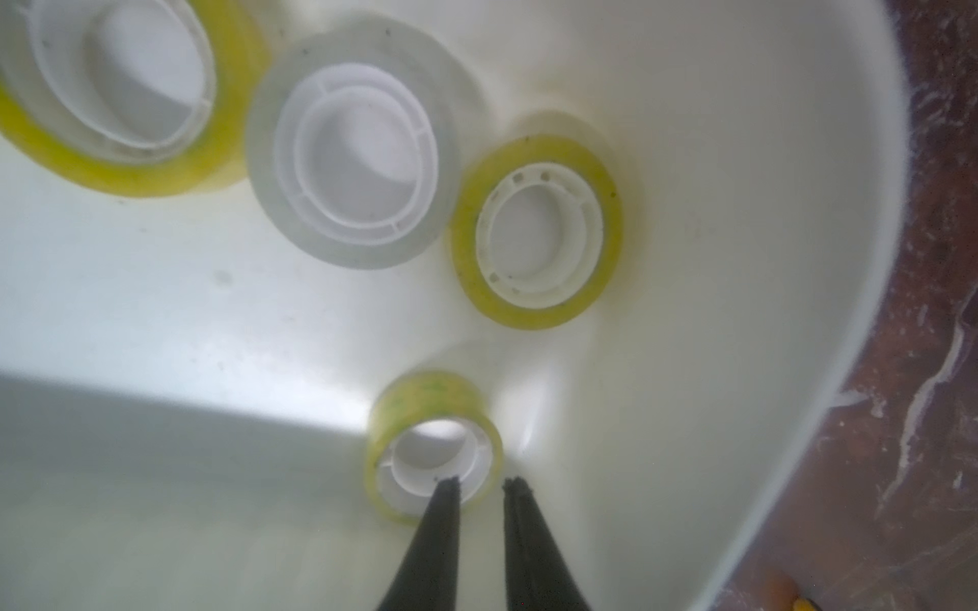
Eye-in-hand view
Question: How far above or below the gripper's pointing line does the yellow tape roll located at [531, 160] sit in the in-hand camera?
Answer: up: 7.9 cm

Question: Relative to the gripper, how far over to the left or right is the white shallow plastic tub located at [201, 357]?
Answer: left: 8.2 cm

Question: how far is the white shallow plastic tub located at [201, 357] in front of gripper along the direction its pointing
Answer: 1.9 cm

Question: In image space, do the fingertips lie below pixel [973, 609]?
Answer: no

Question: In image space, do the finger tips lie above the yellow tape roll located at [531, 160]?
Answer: no

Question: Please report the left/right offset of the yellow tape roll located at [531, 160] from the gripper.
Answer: right: 1.1 cm

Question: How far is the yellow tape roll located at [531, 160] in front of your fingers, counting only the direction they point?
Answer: 2.8 cm

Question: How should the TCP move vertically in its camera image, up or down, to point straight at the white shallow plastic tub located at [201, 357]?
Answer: up

